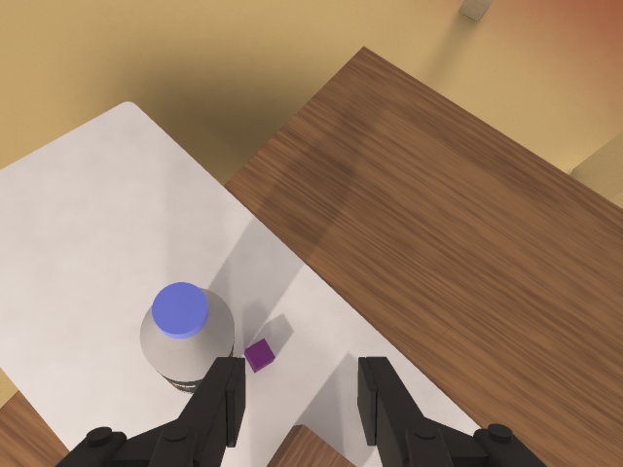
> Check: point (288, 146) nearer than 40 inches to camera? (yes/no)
yes
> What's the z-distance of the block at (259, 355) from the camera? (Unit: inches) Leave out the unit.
15.3
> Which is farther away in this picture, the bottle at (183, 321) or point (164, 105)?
point (164, 105)
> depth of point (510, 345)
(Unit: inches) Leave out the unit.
18.6
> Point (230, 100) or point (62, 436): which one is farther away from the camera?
point (230, 100)
